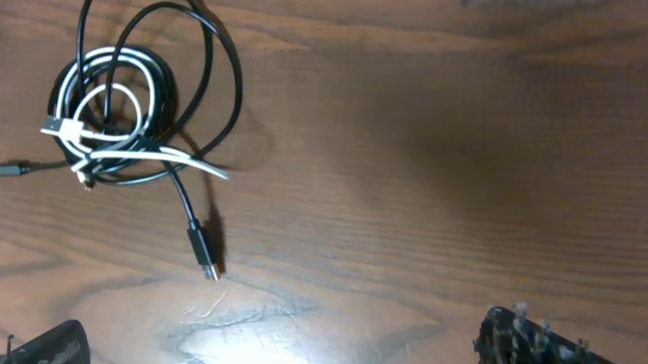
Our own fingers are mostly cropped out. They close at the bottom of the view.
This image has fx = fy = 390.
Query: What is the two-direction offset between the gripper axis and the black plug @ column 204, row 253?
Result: It's 4.9 centimeters left and 6.6 centimeters down in the gripper's frame.
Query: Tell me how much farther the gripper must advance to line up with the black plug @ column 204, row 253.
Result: 16.0 centimeters in the pointing direction.
